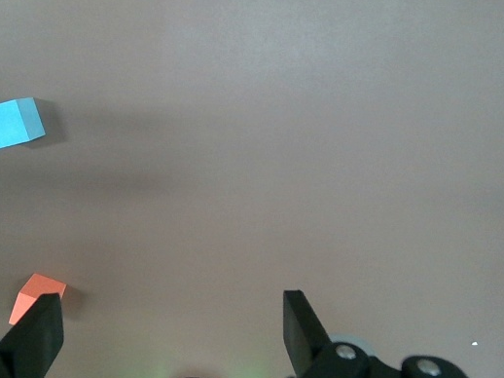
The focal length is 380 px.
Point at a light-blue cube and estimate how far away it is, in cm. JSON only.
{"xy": [12, 123], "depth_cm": 53.4}
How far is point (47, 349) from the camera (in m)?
0.134
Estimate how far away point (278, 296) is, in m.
0.657
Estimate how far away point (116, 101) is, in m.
0.584
